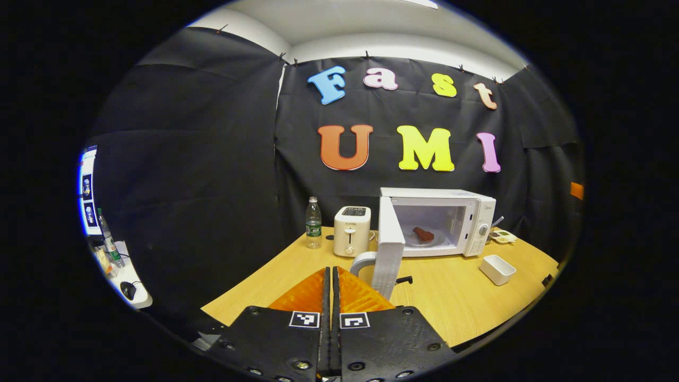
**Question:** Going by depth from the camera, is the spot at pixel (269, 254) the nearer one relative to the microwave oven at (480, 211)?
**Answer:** no

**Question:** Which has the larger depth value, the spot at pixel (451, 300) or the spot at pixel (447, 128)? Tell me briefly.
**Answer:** The spot at pixel (447, 128).

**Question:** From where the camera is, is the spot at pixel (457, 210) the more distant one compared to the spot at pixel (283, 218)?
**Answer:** no

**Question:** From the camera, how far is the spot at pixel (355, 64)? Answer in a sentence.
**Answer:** The depth is 82.8 centimeters.

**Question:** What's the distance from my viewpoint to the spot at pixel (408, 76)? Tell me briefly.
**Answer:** 77.5 centimeters.

